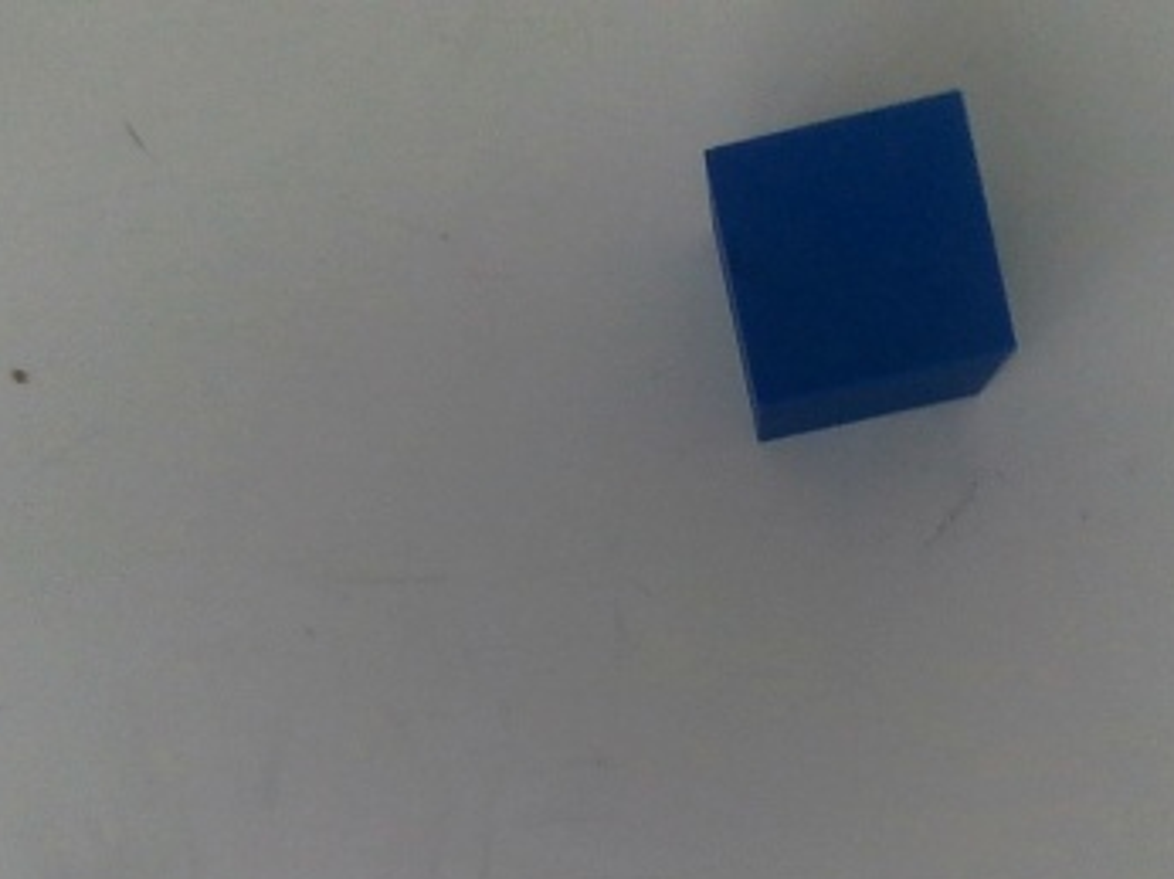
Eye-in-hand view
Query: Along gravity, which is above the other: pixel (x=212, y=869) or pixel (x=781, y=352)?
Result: Pixel (x=781, y=352)
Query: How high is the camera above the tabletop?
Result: Roughly 33 cm
